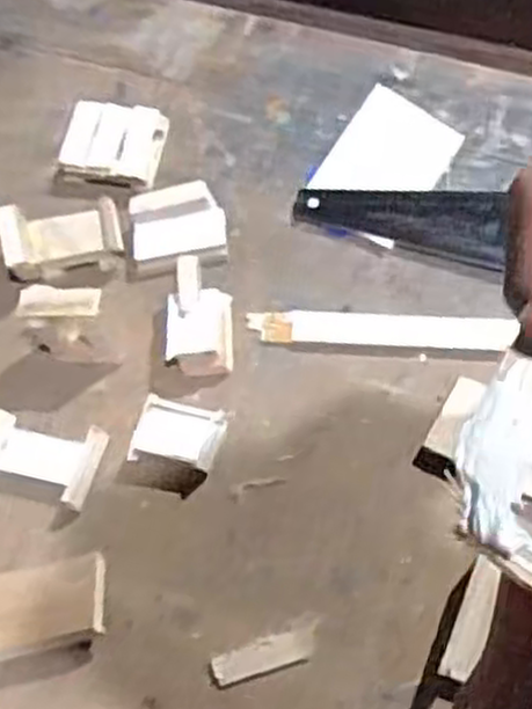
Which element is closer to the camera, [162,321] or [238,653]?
[238,653]

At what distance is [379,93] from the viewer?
84.0 centimetres

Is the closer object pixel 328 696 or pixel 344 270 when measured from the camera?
pixel 328 696

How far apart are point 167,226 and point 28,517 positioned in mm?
277

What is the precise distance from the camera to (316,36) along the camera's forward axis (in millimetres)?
896

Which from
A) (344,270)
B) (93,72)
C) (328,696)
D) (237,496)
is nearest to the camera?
(328,696)

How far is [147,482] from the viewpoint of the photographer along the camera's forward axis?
0.749 m

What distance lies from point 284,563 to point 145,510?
0.126 m

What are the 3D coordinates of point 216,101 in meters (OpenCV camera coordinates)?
(-0.042, -0.229, 0.889)

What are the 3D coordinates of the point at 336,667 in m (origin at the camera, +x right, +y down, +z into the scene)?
(0.053, 0.241, 0.659)

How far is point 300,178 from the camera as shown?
0.842 m

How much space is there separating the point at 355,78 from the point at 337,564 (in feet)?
1.475

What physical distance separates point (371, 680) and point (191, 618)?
0.149 meters

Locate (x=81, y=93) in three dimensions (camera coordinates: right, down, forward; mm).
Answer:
(-167, -238, 918)

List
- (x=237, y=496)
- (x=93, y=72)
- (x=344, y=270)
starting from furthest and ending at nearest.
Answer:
1. (x=93, y=72)
2. (x=344, y=270)
3. (x=237, y=496)

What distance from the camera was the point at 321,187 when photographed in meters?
0.823

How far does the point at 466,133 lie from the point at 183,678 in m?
0.529

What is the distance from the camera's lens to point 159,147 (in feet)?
2.860

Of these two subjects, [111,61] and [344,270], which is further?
[111,61]

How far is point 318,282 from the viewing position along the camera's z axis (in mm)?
797

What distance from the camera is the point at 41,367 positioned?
82.4cm

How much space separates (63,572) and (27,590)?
1.16 inches

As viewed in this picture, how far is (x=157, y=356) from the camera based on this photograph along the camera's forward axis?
80.4 cm
